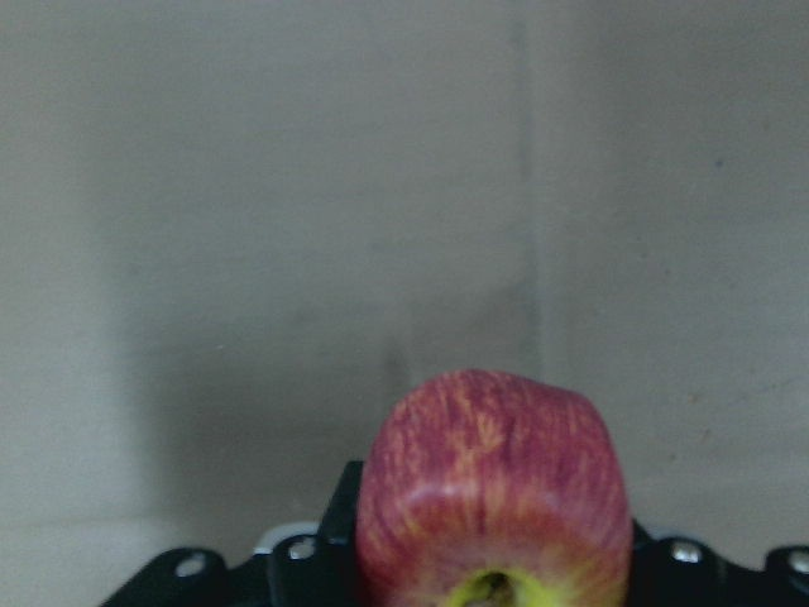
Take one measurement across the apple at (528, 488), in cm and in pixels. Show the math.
Real size ~ 5.5 cm
Edges: (360, 488), (623, 488)
Apparent size = 623 - 360 = 263 px
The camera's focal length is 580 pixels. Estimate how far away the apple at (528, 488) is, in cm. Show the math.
Depth = focal length * real size / apparent size = 580 * 5.5 / 263 = 12.1 cm
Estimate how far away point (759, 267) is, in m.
0.17
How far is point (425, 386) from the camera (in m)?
0.14
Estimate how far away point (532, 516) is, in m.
0.11
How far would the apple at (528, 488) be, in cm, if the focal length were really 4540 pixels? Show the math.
Depth = focal length * real size / apparent size = 4540 * 5.5 / 263 = 94.9 cm
